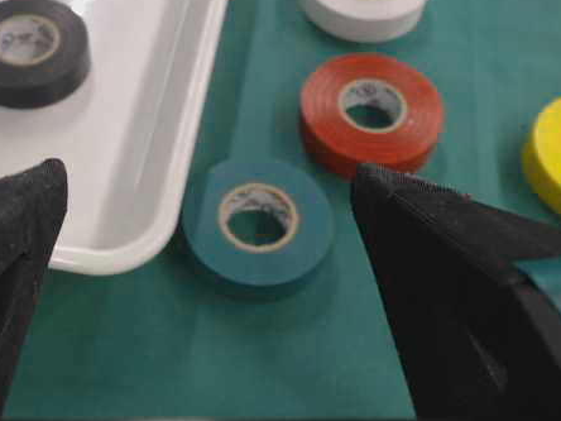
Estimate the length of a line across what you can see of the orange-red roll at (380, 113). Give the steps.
Real size: about 7.4 cm
Endpoints: (301, 120), (442, 109)
Size in the image = sqrt((442 - 301)^2 + (120 - 109)^2) = 141 px
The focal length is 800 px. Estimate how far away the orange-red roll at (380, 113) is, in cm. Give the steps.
Distance = focal length * real size / size in the image = 800 * 7.4 / 141 = 42.0 cm
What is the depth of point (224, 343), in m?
0.352
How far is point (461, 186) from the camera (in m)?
0.407
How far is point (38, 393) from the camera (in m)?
0.336
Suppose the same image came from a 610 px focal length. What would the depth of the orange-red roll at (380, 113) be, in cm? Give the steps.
Distance = focal length * real size / size in the image = 610 * 7.4 / 141 = 32.0 cm
